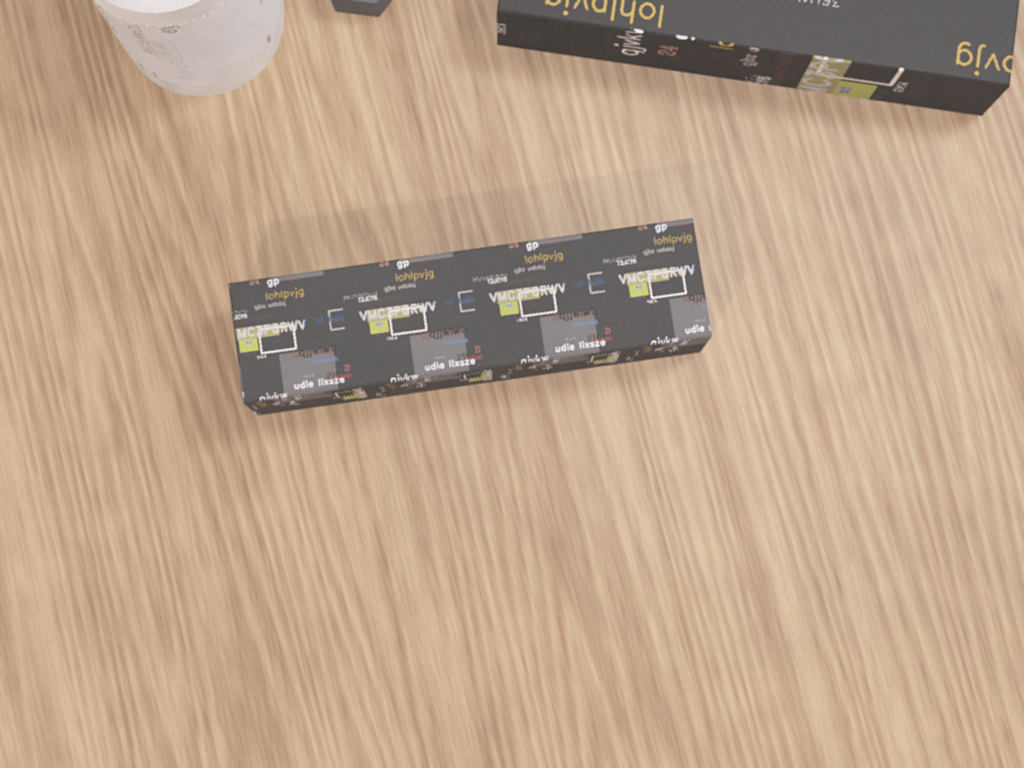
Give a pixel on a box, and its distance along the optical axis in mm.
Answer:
(469, 317), 669 mm

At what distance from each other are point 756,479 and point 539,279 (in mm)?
123

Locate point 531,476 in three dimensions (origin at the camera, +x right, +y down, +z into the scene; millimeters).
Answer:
(8, 37, 703)

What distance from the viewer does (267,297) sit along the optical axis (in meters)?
0.67

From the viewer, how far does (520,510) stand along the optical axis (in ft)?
2.30

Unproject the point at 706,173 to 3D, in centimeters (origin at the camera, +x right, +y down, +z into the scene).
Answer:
(8.0, -8.7, 72.0)

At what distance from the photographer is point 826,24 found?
68.6 centimetres

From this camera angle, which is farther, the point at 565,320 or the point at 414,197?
the point at 414,197

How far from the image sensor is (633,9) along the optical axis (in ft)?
2.25

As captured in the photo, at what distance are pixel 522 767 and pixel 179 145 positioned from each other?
0.29m

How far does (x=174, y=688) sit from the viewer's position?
2.267 feet

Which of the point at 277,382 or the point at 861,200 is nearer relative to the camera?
the point at 277,382

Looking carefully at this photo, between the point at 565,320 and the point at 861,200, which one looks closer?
the point at 565,320

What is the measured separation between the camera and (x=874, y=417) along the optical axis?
2.320ft

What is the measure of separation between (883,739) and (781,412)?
5.34 inches

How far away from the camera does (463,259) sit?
0.67 metres

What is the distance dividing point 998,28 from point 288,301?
0.30 m

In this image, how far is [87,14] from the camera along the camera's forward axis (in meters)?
0.73
